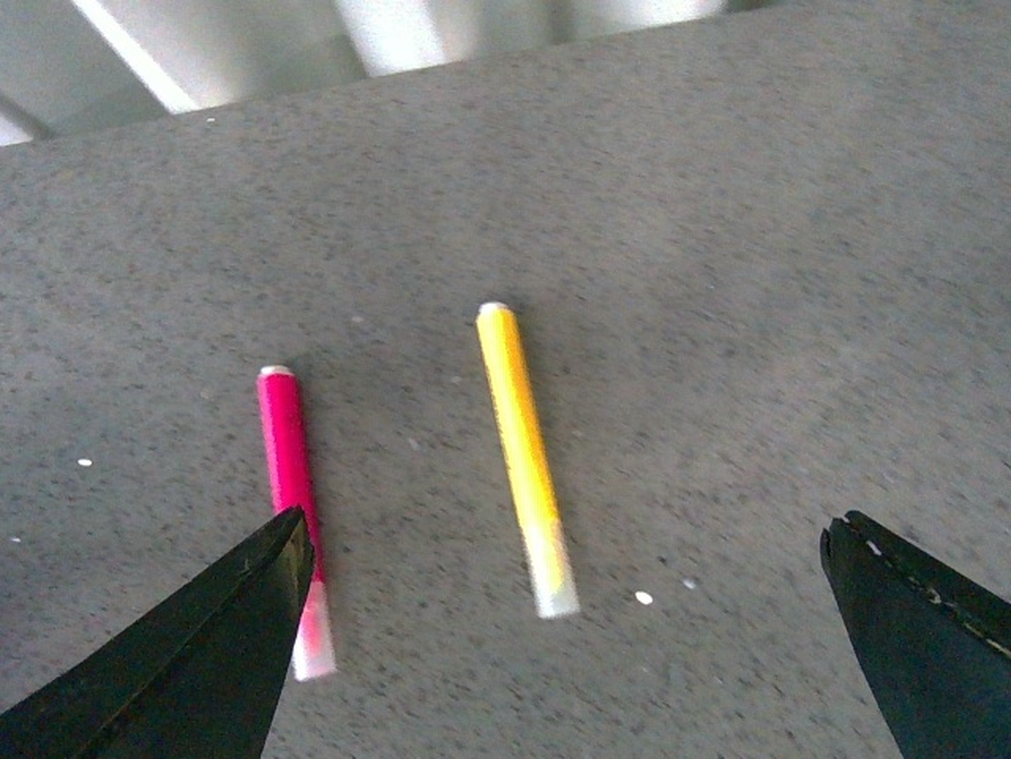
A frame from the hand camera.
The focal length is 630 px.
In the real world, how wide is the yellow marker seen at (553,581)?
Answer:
1.7 centimetres.
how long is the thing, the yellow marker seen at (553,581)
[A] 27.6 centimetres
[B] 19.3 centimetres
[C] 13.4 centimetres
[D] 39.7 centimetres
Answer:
C
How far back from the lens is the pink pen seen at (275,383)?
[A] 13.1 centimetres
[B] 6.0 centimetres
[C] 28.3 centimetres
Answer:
C
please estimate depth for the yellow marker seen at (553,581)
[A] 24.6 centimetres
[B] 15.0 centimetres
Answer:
A
